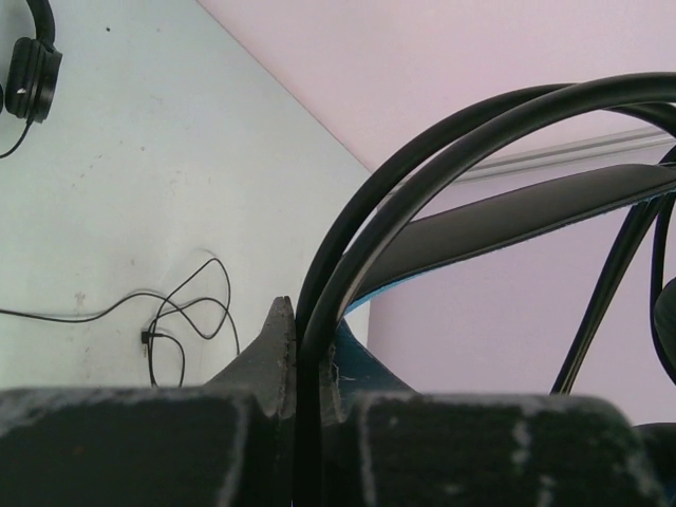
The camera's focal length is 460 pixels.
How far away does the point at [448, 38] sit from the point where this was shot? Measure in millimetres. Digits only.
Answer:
659
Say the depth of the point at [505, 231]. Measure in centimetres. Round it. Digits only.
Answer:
12
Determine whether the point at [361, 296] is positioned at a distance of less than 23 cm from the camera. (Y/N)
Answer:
Y
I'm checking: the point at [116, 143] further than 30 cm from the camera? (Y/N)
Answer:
Y
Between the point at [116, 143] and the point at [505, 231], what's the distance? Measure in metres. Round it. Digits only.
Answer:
0.49
